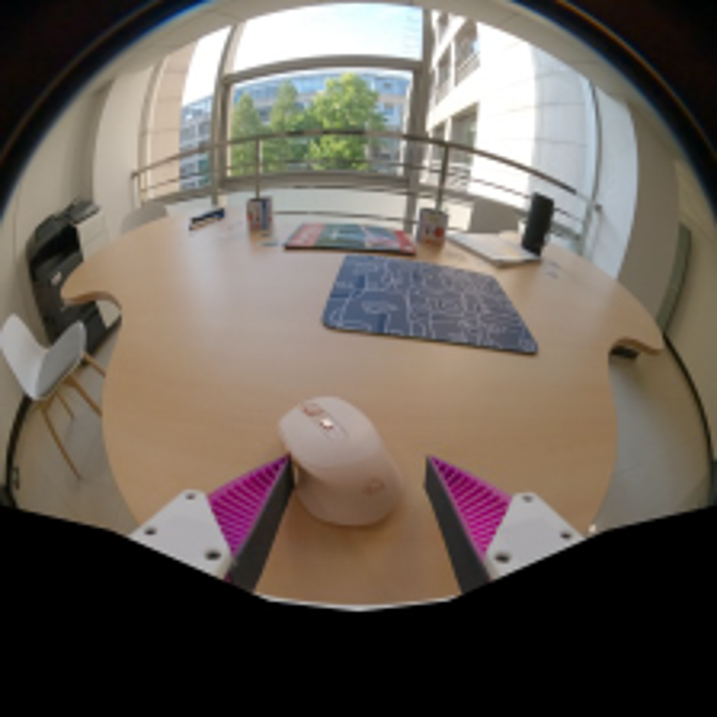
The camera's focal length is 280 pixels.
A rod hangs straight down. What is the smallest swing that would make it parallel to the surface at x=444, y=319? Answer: 89 degrees
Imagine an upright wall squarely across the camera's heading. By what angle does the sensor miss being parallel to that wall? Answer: 42 degrees
